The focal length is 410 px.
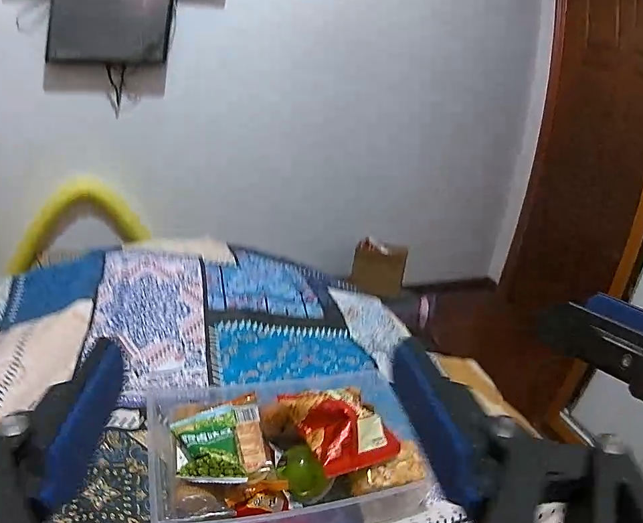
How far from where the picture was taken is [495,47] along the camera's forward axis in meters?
1.688

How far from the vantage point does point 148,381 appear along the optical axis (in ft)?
1.514

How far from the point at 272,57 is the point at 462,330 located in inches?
61.39

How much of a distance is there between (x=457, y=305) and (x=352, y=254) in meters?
0.769

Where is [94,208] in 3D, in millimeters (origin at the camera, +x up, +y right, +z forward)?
(173, -763, 1230)

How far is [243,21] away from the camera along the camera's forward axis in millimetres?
1195

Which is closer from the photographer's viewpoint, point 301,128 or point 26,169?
point 26,169

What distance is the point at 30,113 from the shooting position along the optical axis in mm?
1013

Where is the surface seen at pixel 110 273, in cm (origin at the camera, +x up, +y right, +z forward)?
(-2.3, -32.9, 58.7)

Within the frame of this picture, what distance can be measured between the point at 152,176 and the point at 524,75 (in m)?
1.893

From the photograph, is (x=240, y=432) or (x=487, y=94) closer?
(x=240, y=432)

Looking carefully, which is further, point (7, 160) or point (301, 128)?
point (301, 128)

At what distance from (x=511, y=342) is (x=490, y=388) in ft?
5.080

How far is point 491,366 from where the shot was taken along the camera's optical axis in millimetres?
1775

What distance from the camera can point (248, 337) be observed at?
565mm

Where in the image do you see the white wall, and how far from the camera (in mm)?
(326, 69), 1399 mm

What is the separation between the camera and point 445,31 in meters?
1.539

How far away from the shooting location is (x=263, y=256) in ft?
2.671
